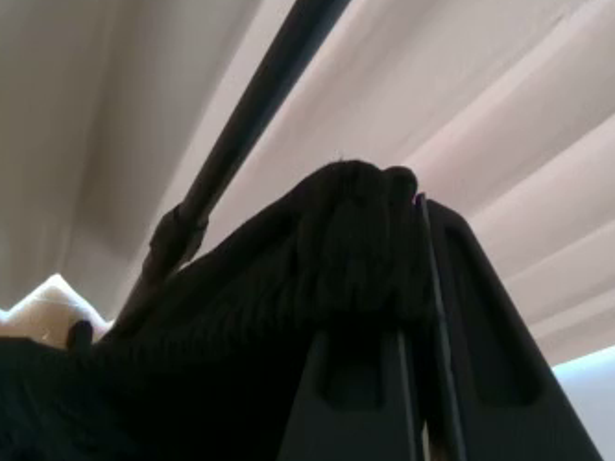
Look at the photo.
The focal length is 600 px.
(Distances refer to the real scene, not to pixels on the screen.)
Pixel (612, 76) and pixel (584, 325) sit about 702 millimeters from each other.
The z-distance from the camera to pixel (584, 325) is 1181 millimeters.
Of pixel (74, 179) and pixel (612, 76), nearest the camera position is pixel (612, 76).
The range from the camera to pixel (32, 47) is 590 millimeters.
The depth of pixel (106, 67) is 619 millimeters.
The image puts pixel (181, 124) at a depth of 693 millimeters.
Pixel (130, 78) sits 631 millimeters from the camera.
